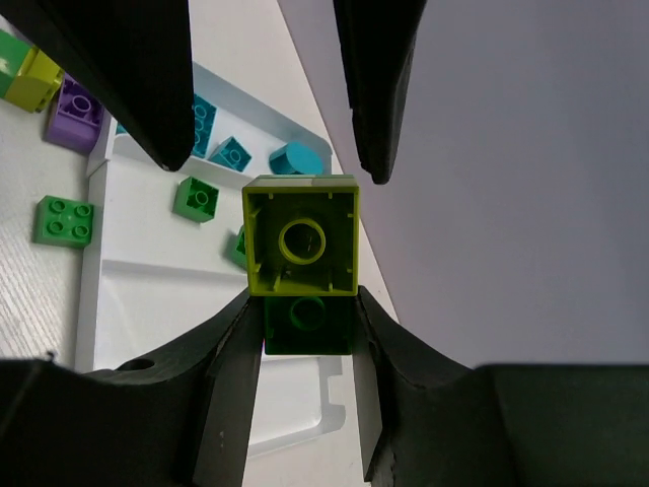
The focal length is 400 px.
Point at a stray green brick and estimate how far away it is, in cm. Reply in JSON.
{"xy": [64, 220], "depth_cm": 28.6}
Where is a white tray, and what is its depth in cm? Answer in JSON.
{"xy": [158, 274], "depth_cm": 34.5}
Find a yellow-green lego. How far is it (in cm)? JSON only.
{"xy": [37, 81], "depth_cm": 27.3}
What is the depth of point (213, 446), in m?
0.079
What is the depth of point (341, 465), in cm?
46.5
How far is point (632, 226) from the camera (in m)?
0.430
